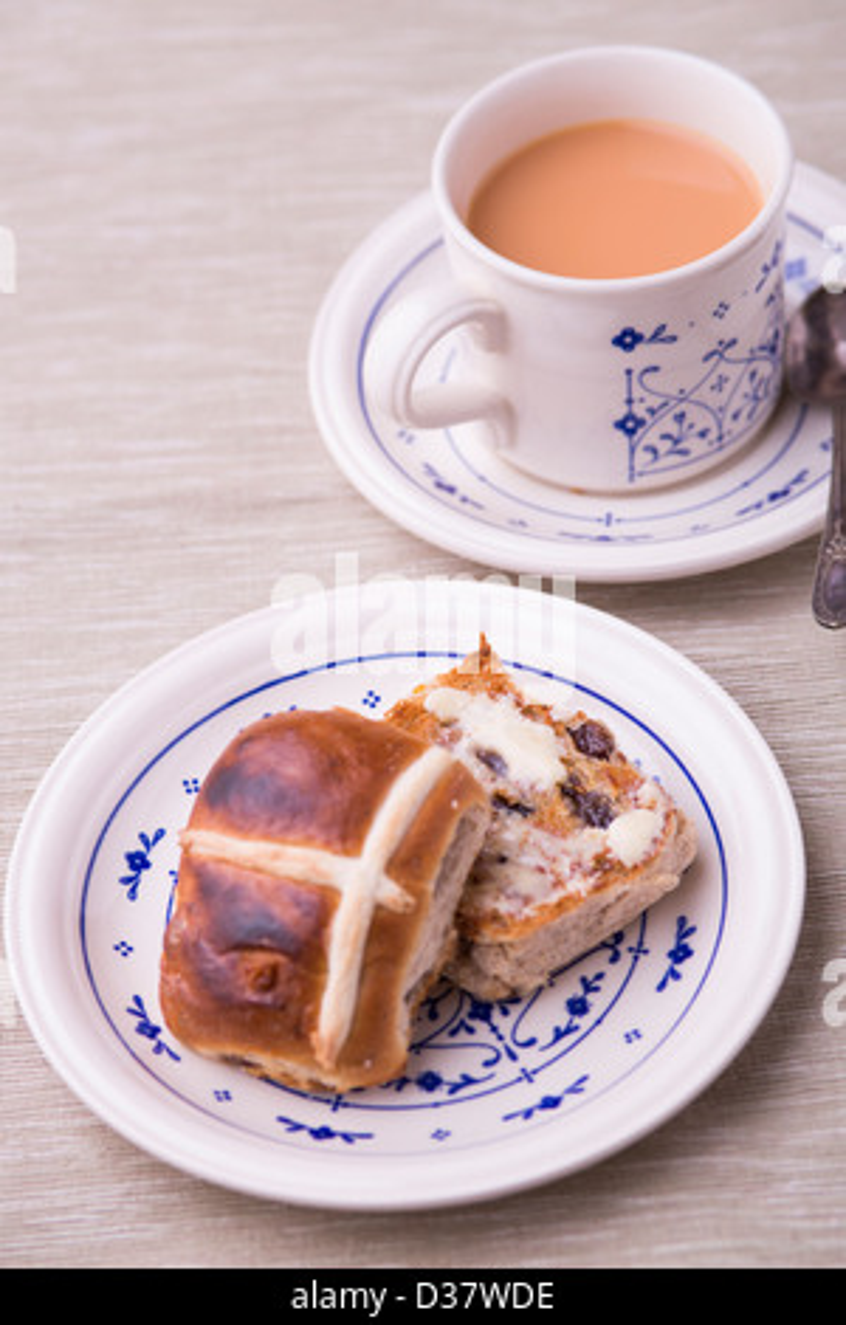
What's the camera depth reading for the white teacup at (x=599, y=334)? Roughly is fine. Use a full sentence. The distance between the lens and the white teacup at (x=599, y=334) is 0.57 m.
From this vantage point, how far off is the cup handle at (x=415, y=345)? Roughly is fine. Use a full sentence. The distance from the camera to the cup handle at (x=415, y=345) comes out to 0.58 m.
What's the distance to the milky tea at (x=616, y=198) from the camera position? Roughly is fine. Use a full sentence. From the lens, the milky tea at (x=616, y=198) is about 0.61 m away.
